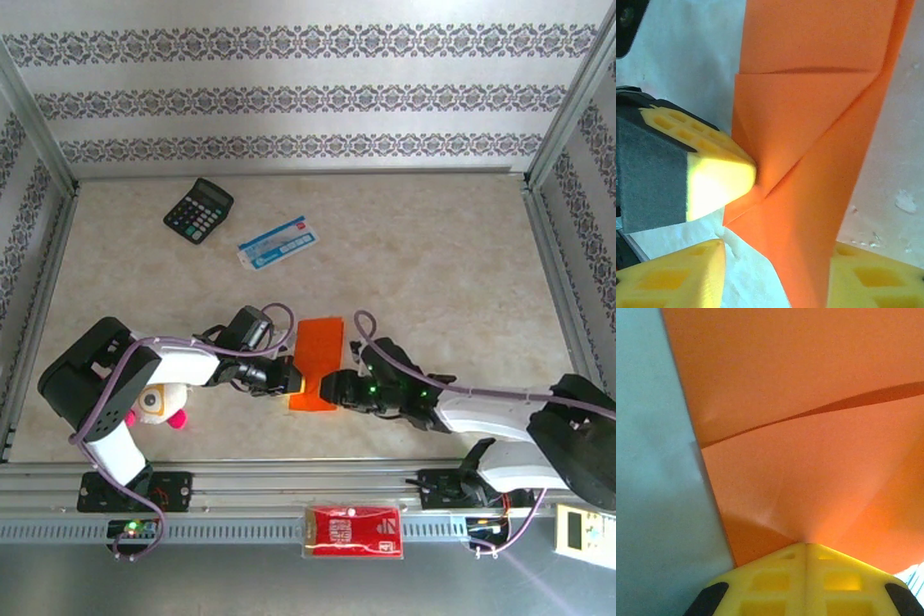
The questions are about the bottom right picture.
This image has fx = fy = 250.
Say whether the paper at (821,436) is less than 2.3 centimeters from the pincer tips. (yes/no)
no
